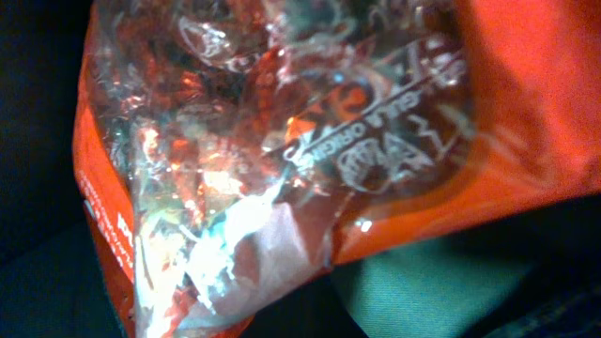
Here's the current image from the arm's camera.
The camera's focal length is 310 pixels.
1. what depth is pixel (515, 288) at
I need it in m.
0.088
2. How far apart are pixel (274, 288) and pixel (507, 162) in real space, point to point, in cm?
6.0
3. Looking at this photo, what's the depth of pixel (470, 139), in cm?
6.8
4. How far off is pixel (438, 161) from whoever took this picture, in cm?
6.8
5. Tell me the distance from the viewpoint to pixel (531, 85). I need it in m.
0.065
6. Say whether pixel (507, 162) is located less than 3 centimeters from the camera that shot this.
no
